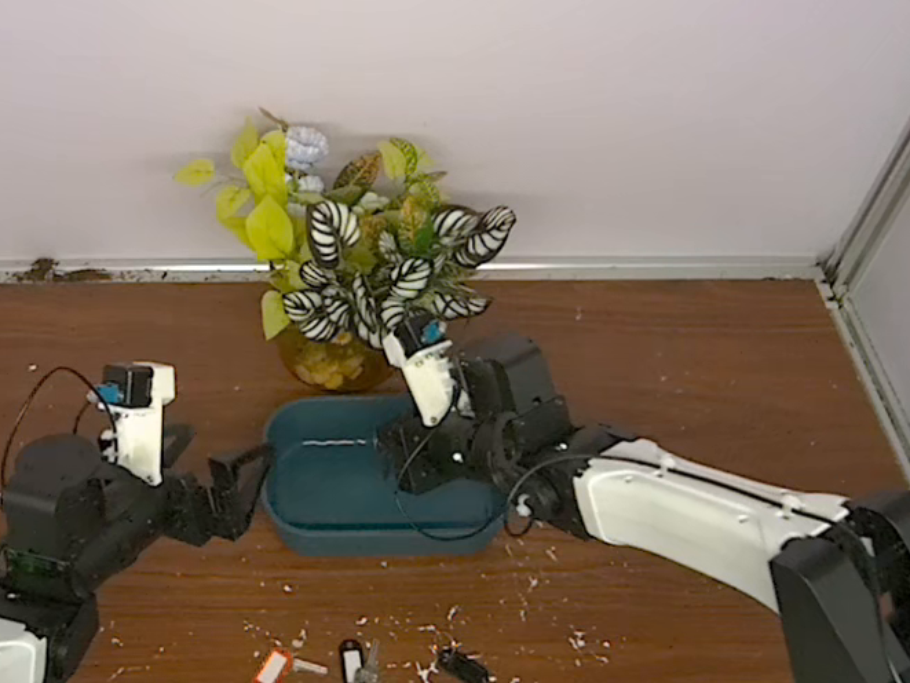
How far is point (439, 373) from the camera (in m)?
0.852
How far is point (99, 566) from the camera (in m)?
0.726
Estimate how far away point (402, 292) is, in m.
0.914
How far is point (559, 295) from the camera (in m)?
1.230
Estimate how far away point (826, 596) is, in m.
0.500
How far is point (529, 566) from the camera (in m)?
0.986
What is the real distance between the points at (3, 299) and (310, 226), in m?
0.545
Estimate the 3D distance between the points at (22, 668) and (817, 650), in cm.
45.1
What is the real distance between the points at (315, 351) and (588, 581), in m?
0.370
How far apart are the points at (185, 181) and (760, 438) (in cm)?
67.9
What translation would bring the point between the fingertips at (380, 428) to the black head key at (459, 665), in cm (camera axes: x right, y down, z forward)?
6.9, 21.4, -3.7
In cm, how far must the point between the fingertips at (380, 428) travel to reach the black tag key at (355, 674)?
22.6
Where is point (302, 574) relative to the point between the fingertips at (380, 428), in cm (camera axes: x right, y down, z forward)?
-7.5, 14.4, 2.3
